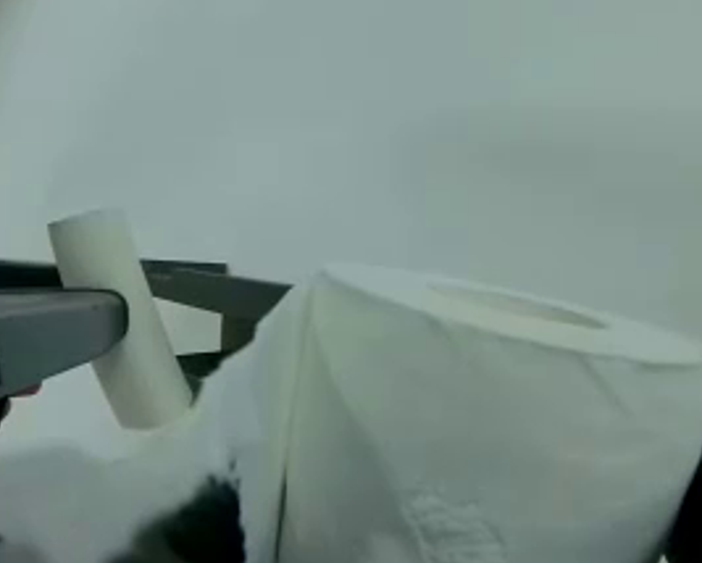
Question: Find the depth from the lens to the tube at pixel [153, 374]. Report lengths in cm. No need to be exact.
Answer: Its depth is about 19 centimetres.

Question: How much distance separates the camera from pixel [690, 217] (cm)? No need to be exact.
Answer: Close to 16 centimetres.

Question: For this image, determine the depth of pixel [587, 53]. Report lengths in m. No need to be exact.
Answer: Estimated at 0.18 metres.

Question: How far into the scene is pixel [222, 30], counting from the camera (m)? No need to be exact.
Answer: Around 0.36 metres.

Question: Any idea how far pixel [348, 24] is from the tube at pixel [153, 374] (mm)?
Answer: About 268 millimetres apart.

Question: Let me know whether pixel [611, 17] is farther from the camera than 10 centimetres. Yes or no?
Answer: Yes.

